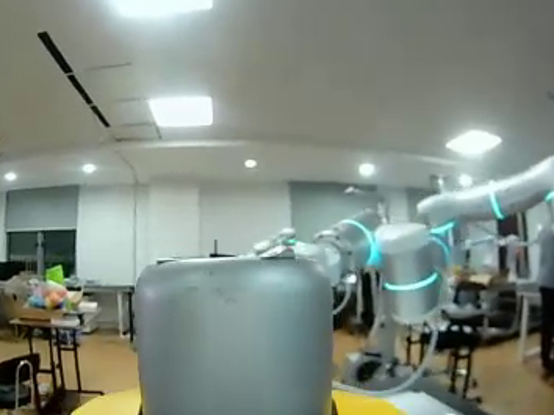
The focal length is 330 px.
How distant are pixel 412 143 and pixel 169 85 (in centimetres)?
314.2

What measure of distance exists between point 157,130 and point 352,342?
3.56 metres

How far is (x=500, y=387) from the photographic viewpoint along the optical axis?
2075 mm

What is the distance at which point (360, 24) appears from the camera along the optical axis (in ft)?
6.64

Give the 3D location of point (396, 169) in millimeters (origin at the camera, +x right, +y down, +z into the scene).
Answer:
(1952, -647, 5159)

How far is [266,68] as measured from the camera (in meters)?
2.58

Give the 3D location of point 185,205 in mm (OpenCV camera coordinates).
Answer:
(-1465, -41, 5200)

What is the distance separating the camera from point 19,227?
4354 mm

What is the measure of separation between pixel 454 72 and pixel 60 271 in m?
3.50

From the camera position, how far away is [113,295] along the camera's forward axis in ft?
15.41

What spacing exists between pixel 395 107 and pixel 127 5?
2684 mm

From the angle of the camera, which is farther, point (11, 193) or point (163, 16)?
point (11, 193)

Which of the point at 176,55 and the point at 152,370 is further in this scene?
the point at 176,55

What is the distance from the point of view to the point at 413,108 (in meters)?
3.25

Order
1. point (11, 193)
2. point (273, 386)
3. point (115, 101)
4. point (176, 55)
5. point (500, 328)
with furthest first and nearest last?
1. point (11, 193)
2. point (500, 328)
3. point (115, 101)
4. point (176, 55)
5. point (273, 386)

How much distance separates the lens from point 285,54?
7.886 ft

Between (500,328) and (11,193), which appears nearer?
(500,328)

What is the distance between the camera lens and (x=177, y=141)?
3.84 m

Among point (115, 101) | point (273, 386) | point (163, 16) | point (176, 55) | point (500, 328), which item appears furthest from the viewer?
point (500, 328)

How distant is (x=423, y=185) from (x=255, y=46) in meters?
4.84

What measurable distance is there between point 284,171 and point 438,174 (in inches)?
107.13

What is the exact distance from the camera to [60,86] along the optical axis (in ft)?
7.53

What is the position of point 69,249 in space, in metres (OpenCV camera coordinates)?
(-3.356, 0.605, 4.603)
